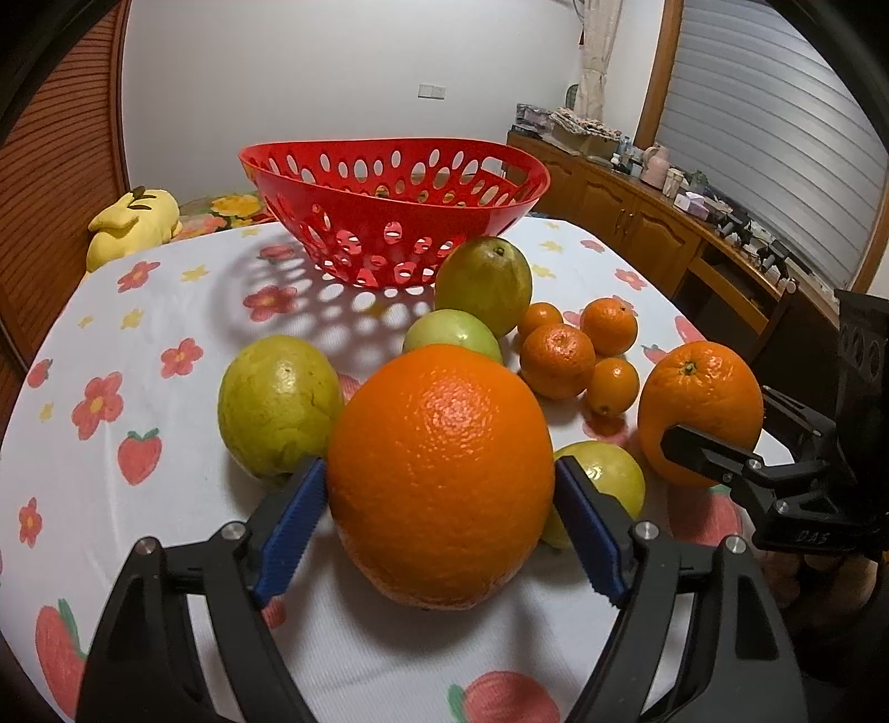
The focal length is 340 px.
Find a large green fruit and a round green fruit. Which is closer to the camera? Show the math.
Large green fruit: at (483, 280), depth: about 18.3 cm
Round green fruit: at (455, 327), depth: about 16.2 cm
Depths: 16.2 < 18.3
Closer: round green fruit
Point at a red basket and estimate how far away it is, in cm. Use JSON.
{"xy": [378, 212], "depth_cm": 16.4}
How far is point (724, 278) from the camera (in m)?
0.92
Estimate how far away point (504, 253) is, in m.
0.19
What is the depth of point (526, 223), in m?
0.42
